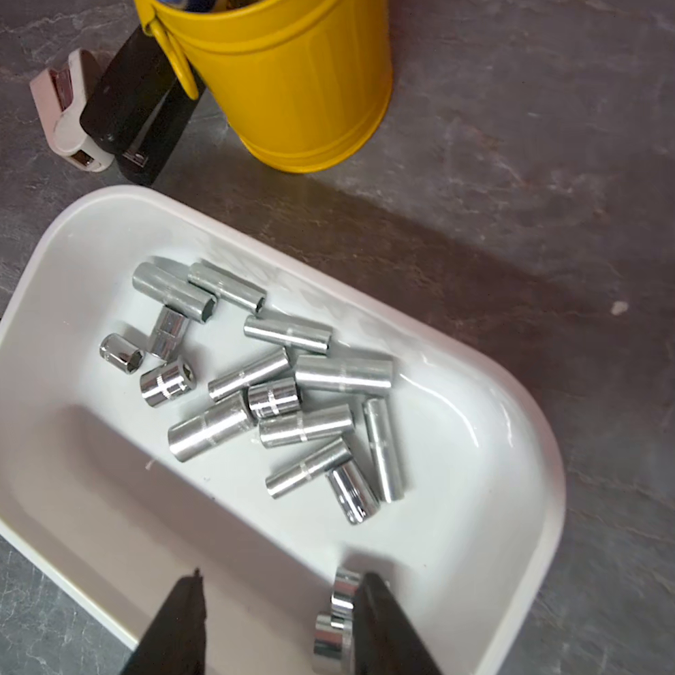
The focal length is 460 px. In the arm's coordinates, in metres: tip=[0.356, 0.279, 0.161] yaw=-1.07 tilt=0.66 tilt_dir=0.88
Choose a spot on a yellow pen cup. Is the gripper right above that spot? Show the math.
Yellow pen cup: pixel (292, 63)
Going straight down, the gripper lands at: (351, 497)
Error right in the picture ≈ -0.011 m
Error up in the picture ≈ 0.163 m
Picture right, in the arm's axes = (cos(yaw), sin(yaw)) = (cos(-1.07), sin(-1.07)) = (0.480, -0.877)
Picture up, in the arm's axes = (-sin(yaw), cos(yaw)) = (0.877, 0.480)
Move = error right * picture right + error up * picture up = -0.011 * (0.480, -0.877) + 0.163 * (0.877, 0.480) = (0.138, 0.088) m
Target = tip + move = (0.356, 0.279) + (0.138, 0.088) = (0.494, 0.367) m
Distance to move = sqrt(0.138^2 + 0.088^2) = 0.164 m
Lined up (within 0.02 m)? 0.164 >= 0.02, so no
